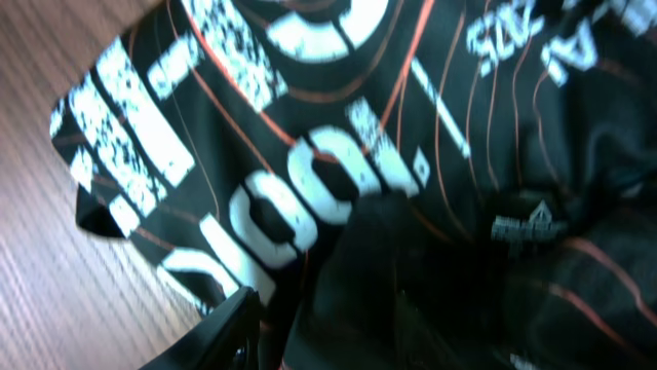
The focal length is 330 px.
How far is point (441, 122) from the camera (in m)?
0.092
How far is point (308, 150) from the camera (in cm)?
9.6
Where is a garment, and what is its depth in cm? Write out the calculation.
Pixel: (261, 111)
Edges: (80, 182), (642, 182)
Span in pixels = 642 - 80 = 562 px
True span ~ 16.0 cm
Depth = focal length * true span / span in pixels = 330 * 16.0 / 562 = 9.4 cm
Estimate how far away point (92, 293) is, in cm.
15.4
